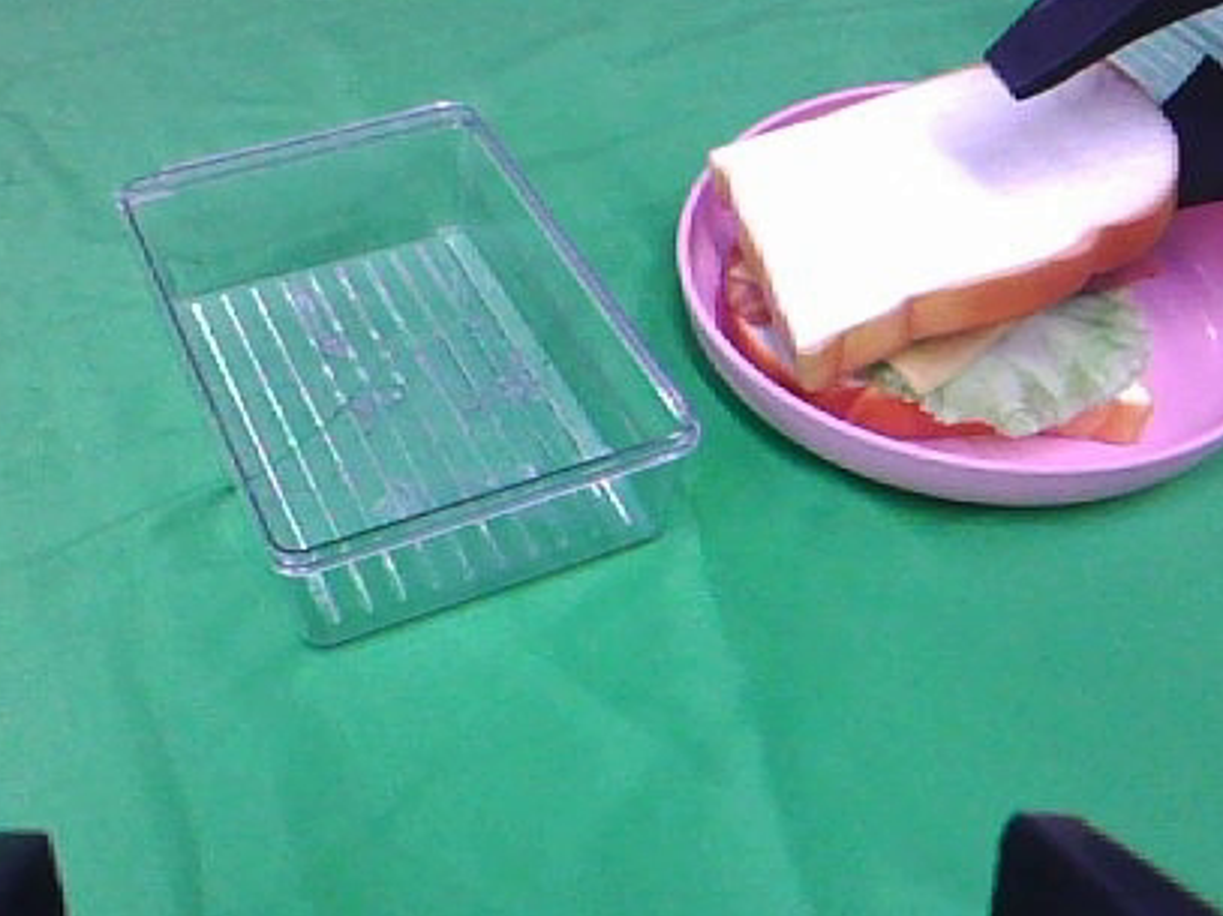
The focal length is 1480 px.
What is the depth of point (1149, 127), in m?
0.48
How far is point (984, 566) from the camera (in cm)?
46.6
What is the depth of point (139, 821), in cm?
40.6
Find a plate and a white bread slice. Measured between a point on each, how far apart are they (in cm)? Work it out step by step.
Plate: pixel (1221, 301), depth ~ 53.1 cm
White bread slice: pixel (945, 205), depth ~ 48.5 cm
Difference in the image plane ~ 11.3 cm
Depth difference = 53.1 - 48.5 = 4.6 cm
Total distance = sqrt(difference in the image plane**2 + depth difference**2) = sqrt(11.3**2 + 4.6**2) = 12.2 cm
